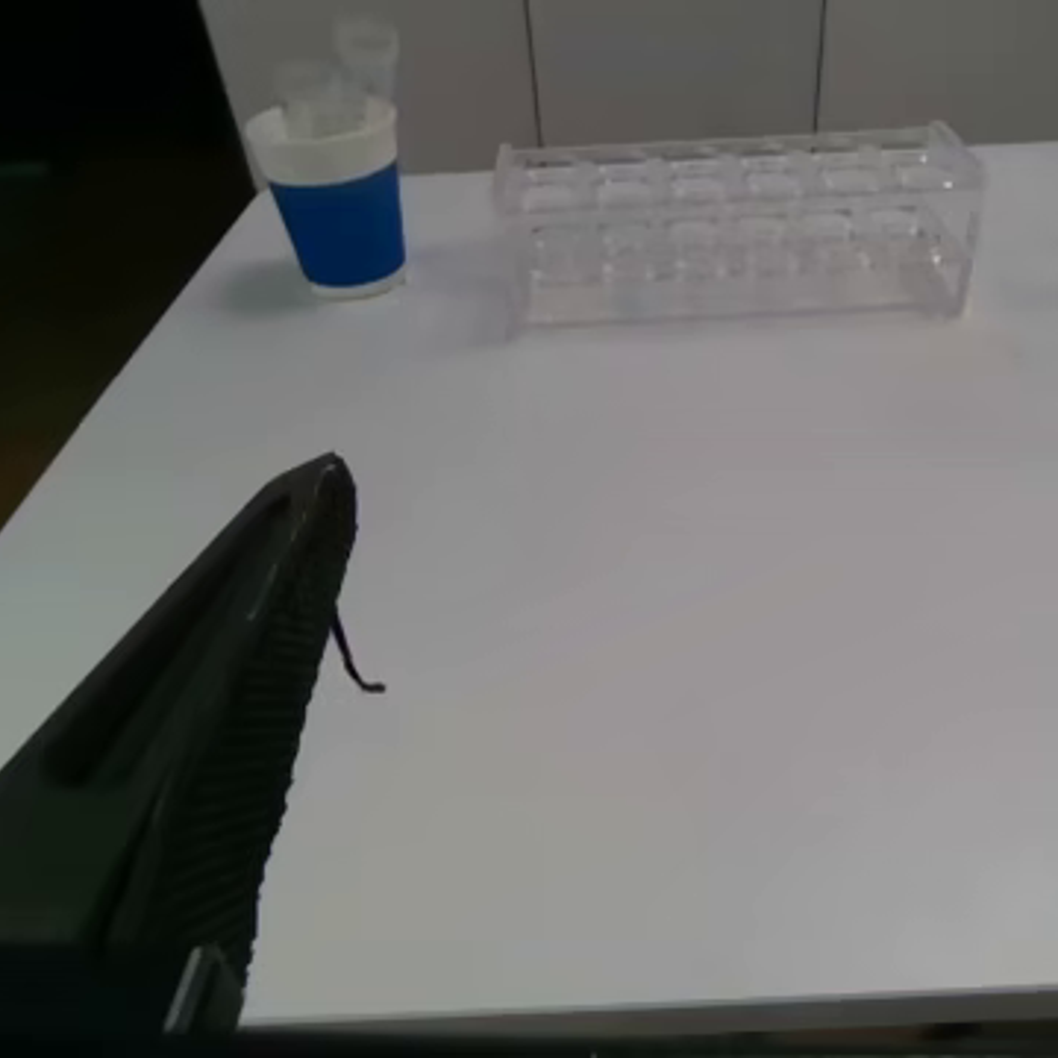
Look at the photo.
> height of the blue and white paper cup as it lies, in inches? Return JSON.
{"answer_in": 3.3}
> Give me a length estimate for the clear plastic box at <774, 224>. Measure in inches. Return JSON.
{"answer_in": 9.2}
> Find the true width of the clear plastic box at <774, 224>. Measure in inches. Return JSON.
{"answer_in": 3.8}
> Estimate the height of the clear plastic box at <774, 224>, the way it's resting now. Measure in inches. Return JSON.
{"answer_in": 2.7}
